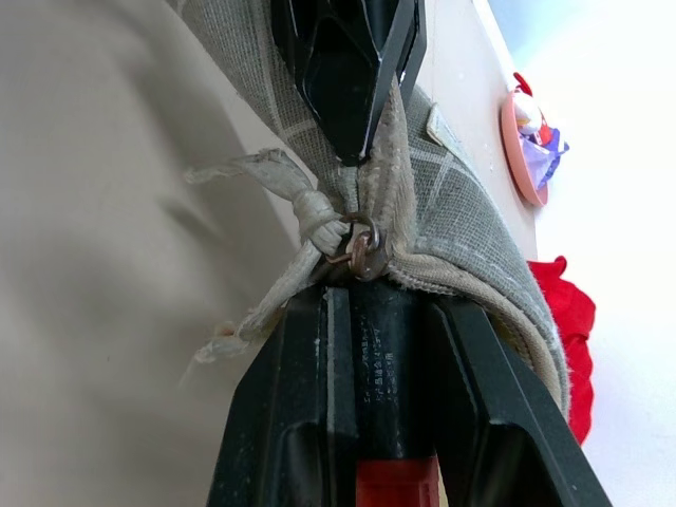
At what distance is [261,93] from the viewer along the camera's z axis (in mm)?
104

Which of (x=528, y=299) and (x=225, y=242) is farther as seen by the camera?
(x=225, y=242)

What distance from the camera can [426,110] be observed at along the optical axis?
0.348ft

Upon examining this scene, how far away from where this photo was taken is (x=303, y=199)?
9.0cm

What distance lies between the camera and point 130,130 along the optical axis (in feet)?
0.507

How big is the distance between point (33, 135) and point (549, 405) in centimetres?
15.3

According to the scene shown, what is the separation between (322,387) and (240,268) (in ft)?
0.402

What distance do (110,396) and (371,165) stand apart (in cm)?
10.4

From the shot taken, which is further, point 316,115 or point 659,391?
point 659,391

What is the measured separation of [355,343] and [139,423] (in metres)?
0.091

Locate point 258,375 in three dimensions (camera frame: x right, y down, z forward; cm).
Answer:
(-1.2, 2.0, 6.7)

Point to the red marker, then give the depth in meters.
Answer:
(387, 348), 0.076 meters

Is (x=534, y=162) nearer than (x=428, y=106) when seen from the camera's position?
No

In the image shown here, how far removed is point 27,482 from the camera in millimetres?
105

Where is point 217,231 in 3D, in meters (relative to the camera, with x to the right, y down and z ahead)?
(-0.048, -0.009, 0.173)

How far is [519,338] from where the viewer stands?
84 mm

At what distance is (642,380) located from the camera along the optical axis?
52.3cm

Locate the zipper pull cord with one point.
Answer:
(319, 217)

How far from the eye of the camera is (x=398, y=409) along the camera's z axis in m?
0.072
